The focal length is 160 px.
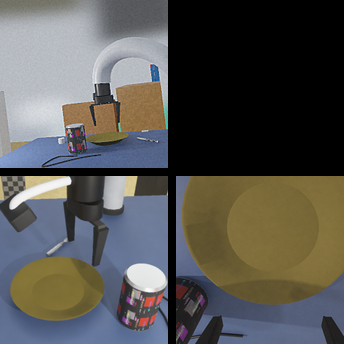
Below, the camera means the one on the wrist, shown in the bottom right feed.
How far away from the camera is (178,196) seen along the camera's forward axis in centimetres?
18.8

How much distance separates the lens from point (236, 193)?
0.17m

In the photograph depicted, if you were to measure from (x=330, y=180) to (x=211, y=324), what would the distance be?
17.4 cm

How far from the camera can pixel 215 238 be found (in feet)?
0.65

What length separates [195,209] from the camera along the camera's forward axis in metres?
0.17

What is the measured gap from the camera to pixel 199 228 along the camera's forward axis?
0.19m

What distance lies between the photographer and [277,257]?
0.686ft

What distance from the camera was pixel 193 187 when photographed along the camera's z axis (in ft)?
0.53

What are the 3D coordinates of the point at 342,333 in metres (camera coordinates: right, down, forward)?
(0.151, 0.133, 0.275)

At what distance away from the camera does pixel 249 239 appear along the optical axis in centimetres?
20.1

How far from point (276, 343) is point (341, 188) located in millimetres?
278

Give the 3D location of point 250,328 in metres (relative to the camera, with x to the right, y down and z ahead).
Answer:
(-0.016, 0.122, 0.283)

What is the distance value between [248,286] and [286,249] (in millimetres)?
74

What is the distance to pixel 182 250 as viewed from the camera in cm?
22.0

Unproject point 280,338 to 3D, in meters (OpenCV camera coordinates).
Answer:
(0.039, 0.145, 0.291)
